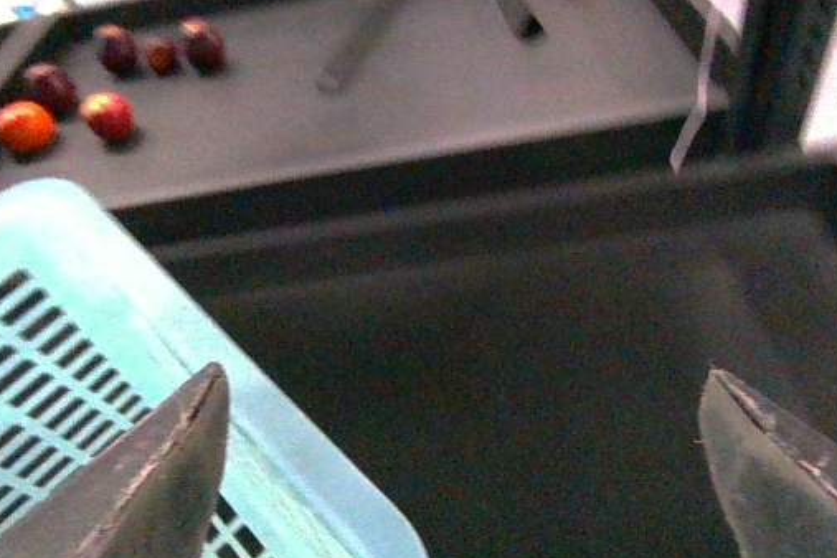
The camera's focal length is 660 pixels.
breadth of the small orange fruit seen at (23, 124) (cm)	9.5
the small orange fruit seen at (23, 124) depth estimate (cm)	106.2
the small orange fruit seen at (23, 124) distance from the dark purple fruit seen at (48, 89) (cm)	10.8
